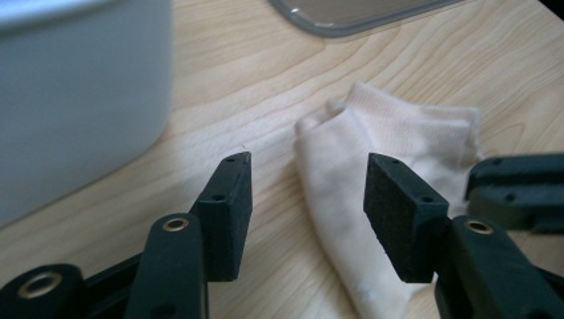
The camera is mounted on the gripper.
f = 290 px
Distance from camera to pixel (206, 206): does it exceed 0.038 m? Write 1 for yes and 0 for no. 1
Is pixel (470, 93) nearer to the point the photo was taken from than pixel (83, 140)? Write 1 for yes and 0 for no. 0
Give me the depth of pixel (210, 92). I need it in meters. 0.147 m.
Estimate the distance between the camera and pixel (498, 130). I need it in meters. 0.203 m.
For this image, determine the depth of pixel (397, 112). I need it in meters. 0.122 m.
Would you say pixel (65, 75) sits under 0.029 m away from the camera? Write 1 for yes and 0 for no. 0
